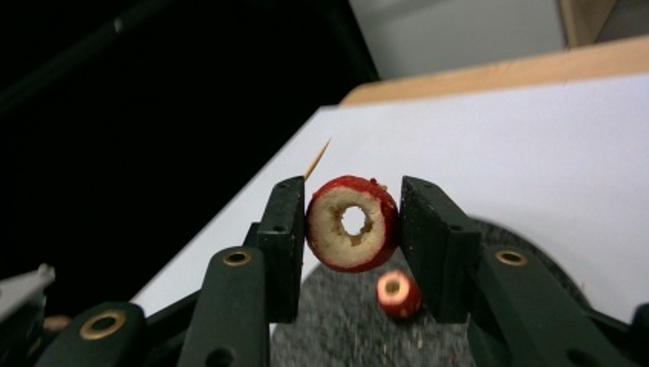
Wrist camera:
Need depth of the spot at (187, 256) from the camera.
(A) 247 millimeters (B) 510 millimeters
B
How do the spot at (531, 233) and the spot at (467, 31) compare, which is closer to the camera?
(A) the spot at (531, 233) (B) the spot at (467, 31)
A
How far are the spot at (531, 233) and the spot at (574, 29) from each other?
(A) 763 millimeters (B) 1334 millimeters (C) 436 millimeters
B
